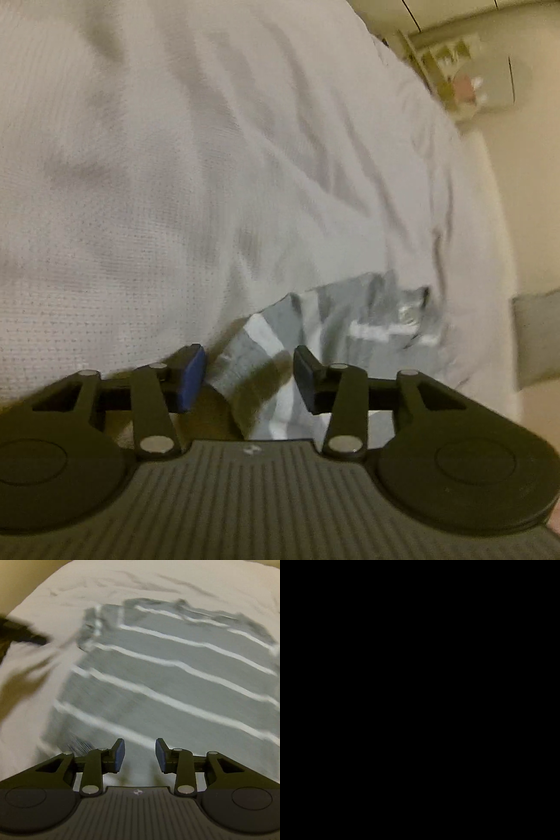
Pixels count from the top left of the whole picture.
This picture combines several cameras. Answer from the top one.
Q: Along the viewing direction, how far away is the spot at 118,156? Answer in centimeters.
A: Estimated at 10.7 cm.
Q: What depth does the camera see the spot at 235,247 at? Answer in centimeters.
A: I'd estimate 16.2 cm.
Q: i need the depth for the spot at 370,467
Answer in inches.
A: 2.2 in from the camera.
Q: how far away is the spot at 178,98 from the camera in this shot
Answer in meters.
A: 0.130 m from the camera.
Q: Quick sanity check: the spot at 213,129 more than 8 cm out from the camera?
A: Yep.
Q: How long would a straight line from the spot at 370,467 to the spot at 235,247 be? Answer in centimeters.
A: I'd say 12.7 cm.
